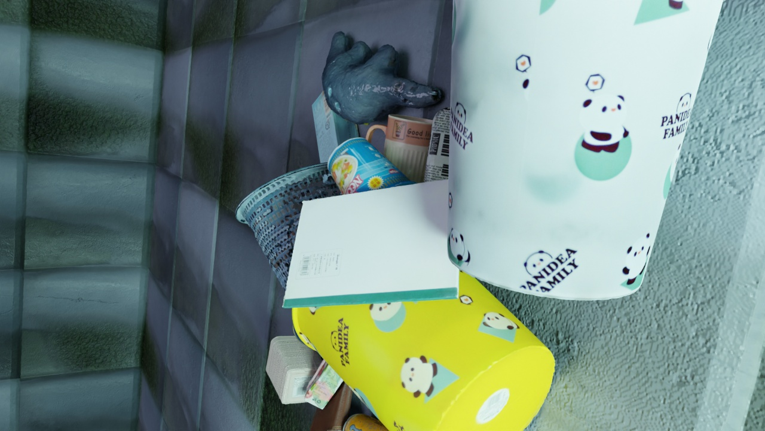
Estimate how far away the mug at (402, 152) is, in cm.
80.4
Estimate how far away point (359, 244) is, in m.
0.629
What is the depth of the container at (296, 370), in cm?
108.3
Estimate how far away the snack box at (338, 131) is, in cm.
102.3
